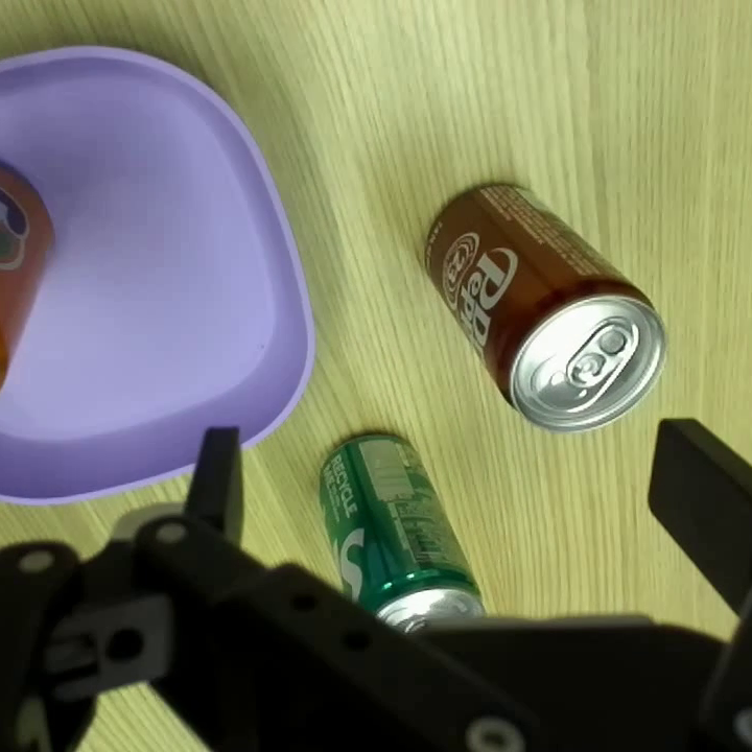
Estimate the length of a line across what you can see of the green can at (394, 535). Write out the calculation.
True size ≈ 5.4 cm
Opposite edges: (335, 563), (445, 513)
Size in the image = √((445 − 335)² + (563 − 513)²) = 121 px
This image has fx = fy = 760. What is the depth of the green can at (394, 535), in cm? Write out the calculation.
Depth = focal length × true size / size in the image = 760 × 5.4 / 121 = 33.9 cm
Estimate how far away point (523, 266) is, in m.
0.263
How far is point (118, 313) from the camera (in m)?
0.332
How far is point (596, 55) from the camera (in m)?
0.302
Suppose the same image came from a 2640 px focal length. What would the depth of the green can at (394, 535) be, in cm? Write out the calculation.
Depth = focal length × true size / size in the image = 2640 × 5.4 / 121 = 117.8 cm
